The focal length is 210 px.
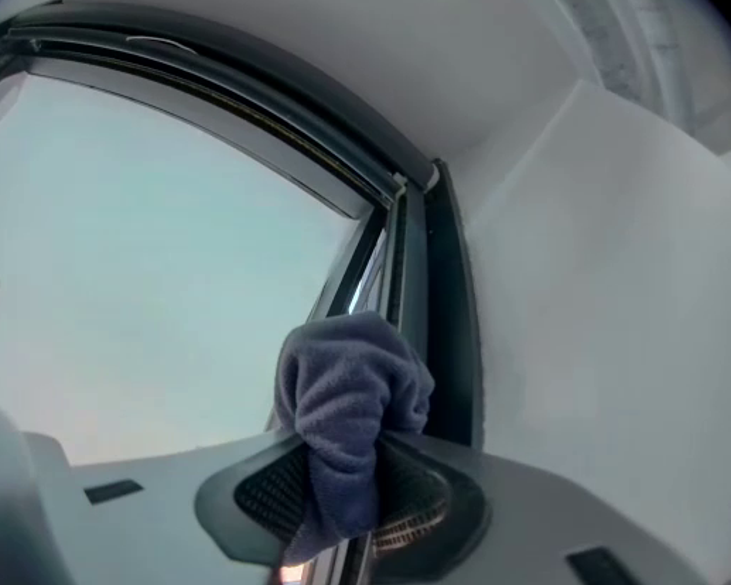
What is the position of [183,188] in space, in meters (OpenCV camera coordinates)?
(-0.225, -0.139, 0.205)

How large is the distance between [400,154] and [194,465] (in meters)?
0.31

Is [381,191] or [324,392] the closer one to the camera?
[324,392]

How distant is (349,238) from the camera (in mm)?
313

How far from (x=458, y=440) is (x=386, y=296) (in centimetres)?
11.7

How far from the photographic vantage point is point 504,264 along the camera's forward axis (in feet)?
0.56

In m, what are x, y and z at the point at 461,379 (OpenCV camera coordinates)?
(0.067, 0.059, 0.134)

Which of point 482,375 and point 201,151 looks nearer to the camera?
point 482,375

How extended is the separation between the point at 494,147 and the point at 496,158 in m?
0.04

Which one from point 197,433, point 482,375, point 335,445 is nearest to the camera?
point 335,445

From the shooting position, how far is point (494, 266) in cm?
17.7

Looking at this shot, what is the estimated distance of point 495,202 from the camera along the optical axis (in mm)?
212

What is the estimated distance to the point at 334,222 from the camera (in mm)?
317

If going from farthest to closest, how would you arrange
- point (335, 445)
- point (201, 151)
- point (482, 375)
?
point (201, 151) → point (482, 375) → point (335, 445)

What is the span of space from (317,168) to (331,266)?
13.2 cm

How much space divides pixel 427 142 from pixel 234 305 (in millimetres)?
375

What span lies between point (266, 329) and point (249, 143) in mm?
248

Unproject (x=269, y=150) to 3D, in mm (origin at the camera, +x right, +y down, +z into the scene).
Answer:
(-120, -188, 239)

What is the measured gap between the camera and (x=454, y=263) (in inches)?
7.72

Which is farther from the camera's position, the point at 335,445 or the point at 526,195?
the point at 526,195

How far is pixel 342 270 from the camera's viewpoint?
278 mm

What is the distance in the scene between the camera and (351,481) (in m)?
0.07

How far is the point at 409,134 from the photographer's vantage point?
0.31 m
